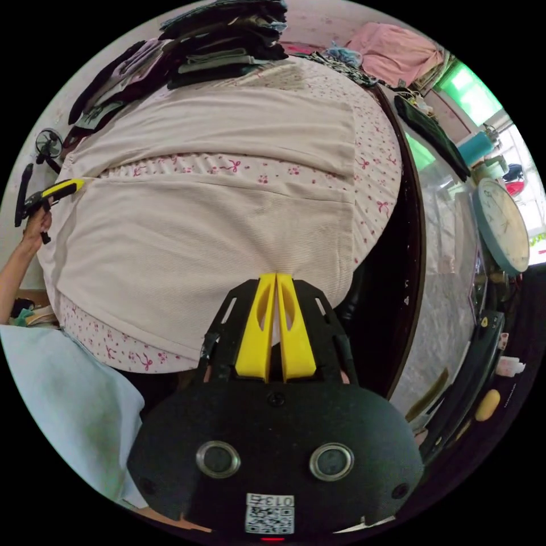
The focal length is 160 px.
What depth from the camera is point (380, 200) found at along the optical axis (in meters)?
0.19

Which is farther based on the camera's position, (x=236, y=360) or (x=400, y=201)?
(x=400, y=201)

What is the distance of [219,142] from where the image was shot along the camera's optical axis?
0.18 m

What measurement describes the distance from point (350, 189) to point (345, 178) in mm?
19

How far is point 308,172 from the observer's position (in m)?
0.19

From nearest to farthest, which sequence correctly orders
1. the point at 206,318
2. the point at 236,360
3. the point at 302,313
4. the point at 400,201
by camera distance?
the point at 236,360, the point at 302,313, the point at 206,318, the point at 400,201

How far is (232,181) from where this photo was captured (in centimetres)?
17.8

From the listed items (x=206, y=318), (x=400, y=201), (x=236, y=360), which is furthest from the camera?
(x=400, y=201)

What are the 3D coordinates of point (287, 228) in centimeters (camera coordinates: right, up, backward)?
(1.5, 5.4, -17.6)

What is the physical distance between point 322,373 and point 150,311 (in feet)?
0.68

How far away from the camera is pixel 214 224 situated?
17.4 cm

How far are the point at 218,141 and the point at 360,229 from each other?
0.811 ft

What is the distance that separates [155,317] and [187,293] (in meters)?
0.06

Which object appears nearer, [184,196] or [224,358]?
[224,358]

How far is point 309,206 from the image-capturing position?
177mm

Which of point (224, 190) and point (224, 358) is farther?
point (224, 190)

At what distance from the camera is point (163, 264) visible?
0.17 metres

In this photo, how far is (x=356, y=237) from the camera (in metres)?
0.18

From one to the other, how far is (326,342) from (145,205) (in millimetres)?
271

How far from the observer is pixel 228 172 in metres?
0.18

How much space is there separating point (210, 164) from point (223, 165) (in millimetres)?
21

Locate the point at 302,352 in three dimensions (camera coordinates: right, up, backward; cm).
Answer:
(1.2, -3.4, -6.5)

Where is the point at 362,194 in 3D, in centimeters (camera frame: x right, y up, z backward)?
(12.6, 11.6, -18.9)
